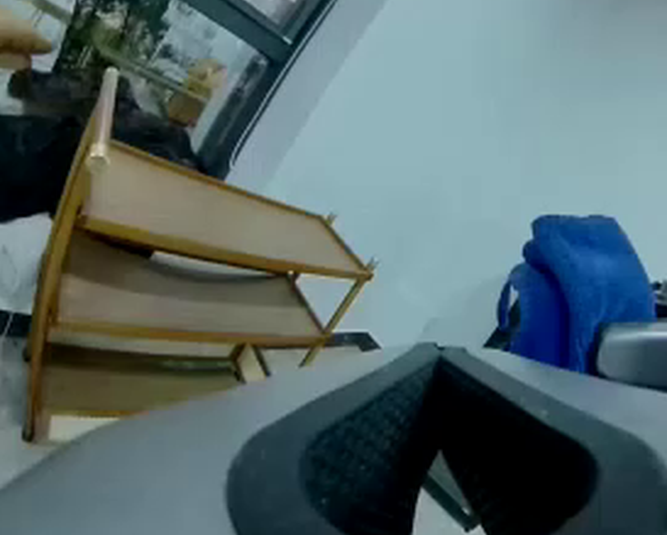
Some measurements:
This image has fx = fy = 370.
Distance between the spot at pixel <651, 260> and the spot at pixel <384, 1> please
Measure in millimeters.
1423 millimeters.
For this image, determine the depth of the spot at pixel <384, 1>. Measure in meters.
0.858 meters.
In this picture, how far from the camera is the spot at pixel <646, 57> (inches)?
43.1 inches.
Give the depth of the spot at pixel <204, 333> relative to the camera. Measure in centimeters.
80.4 centimeters.
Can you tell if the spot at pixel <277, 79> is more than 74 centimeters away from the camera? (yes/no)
Yes.
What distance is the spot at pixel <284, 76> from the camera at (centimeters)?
108.6 centimeters.
